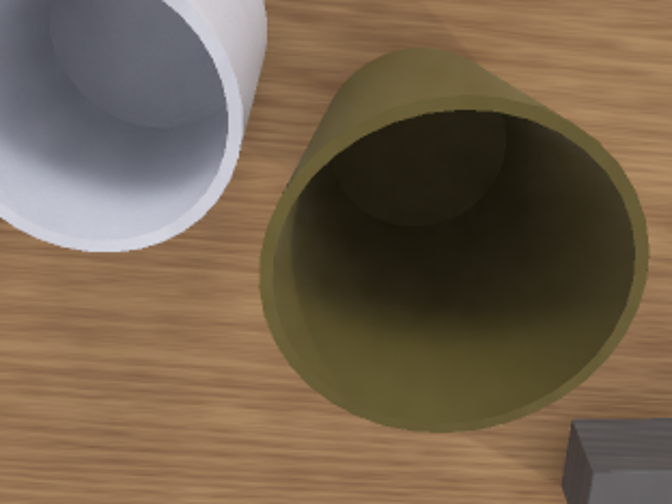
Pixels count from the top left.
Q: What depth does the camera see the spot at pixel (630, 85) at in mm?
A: Depth: 250 mm.
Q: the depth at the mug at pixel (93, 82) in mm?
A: About 244 mm.
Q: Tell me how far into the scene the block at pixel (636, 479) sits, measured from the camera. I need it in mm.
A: Around 287 mm.
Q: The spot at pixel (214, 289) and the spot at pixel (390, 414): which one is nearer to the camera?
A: That's the spot at pixel (390, 414).
